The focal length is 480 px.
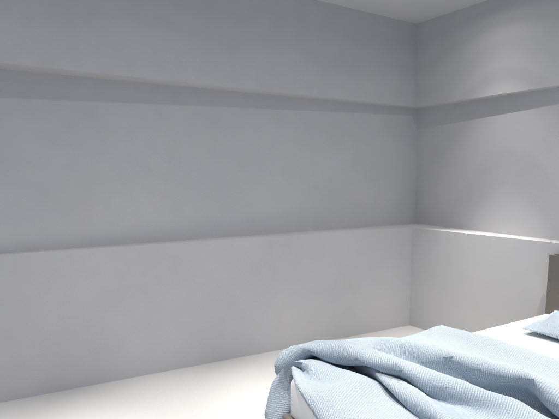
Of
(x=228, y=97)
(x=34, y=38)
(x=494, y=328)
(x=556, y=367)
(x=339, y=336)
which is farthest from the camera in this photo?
(x=339, y=336)

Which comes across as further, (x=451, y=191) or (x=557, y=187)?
(x=451, y=191)

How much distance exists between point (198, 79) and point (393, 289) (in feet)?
8.03

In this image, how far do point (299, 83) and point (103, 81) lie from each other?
1.46 m

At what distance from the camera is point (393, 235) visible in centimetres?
426

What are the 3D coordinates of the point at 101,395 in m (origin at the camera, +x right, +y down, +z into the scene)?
(-1.11, 1.16, 3.02)

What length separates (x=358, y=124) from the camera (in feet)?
14.0

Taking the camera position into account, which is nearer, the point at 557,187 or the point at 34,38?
the point at 34,38

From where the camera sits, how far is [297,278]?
3.84 meters

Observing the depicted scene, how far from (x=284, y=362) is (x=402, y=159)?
2.71m

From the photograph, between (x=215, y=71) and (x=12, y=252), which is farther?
(x=215, y=71)

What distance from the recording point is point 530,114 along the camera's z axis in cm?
365

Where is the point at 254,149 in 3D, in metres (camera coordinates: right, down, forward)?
(-0.20, -0.47, 3.75)

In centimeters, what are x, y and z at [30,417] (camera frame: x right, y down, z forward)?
(-141, 118, 275)

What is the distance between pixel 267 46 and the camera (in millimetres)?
3611

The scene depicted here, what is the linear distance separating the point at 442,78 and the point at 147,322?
3.14m

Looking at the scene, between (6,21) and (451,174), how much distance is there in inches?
139

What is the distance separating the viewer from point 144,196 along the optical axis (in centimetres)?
334

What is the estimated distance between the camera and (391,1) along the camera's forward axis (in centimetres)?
385

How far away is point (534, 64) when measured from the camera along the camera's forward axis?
11.6 ft

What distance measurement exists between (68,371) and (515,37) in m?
3.93

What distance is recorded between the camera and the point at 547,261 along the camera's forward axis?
343 cm

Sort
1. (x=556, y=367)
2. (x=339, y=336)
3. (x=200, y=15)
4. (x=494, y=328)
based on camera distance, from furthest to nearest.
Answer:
(x=339, y=336) → (x=200, y=15) → (x=494, y=328) → (x=556, y=367)
